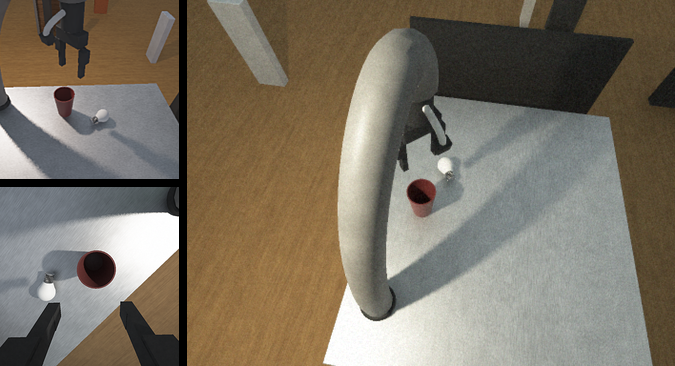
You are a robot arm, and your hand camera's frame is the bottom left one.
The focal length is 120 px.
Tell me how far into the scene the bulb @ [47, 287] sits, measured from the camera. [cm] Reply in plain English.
The scene depth at the bulb @ [47, 287] is 32.9 centimeters.
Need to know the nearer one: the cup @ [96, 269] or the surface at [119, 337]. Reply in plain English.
Between the surface at [119, 337] and the cup @ [96, 269], the nearer to the camera turns out to be the cup @ [96, 269].
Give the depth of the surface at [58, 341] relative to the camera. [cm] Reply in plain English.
From the viewpoint of this photo, the surface at [58, 341] is 42.7 centimeters away.
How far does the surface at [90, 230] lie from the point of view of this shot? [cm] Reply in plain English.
The camera sees the surface at [90, 230] at a depth of 33.1 centimeters.
